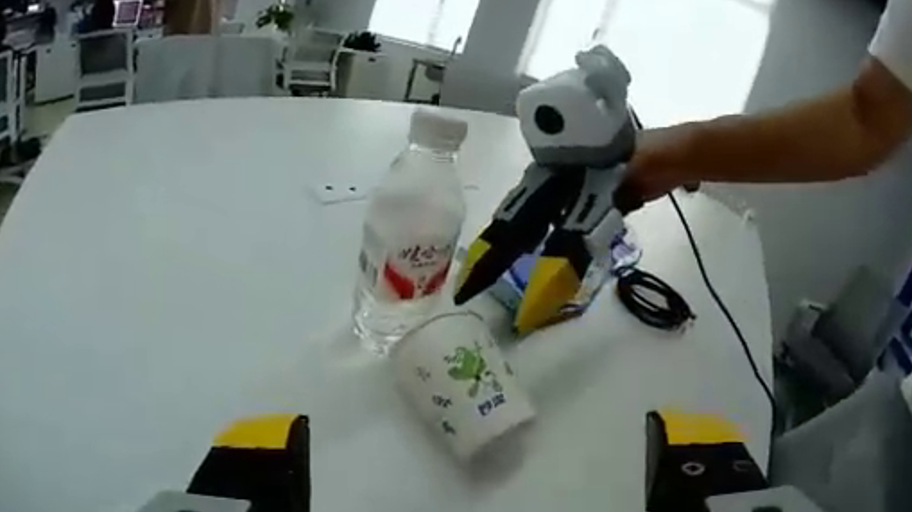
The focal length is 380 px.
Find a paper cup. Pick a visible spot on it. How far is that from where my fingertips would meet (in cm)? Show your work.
Where the fingertips would meet: at (470, 398), depth ≈ 12.4 cm
Paper cup: at (464, 384), depth ≈ 20.1 cm
Ahead = object depth - fingertip depth = 20.1 - 12.4 = 7.7 cm
Right of the fingertips ≈ -0.5 cm
Down from the fingertips ≈ 2.2 cm
Straight-line distance = √(ahead² + right² + down²) = √(7.7² + (-0.5)² + 2.2²) = 8.0 cm
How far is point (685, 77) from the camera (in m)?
2.048
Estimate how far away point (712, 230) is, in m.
1.036
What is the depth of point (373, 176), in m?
0.549
